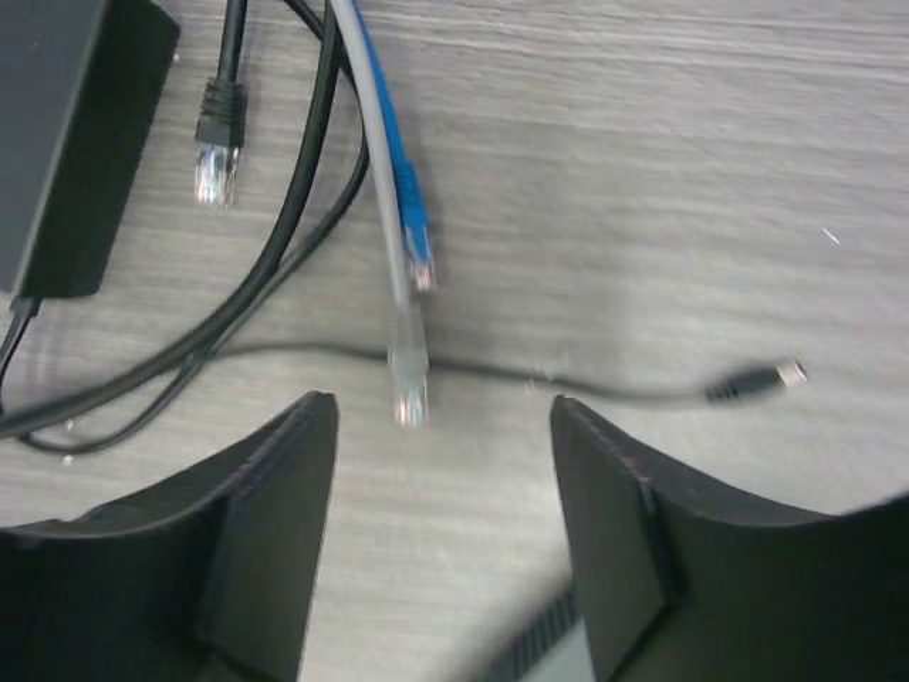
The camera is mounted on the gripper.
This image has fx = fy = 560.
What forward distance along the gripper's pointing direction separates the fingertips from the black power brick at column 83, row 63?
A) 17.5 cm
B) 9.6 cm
B) 9.6 cm
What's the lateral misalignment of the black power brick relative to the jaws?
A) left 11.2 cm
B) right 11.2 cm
A) left 11.2 cm
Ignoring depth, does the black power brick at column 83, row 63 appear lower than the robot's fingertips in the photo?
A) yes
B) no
B) no
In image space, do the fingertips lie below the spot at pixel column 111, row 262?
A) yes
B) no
A) yes
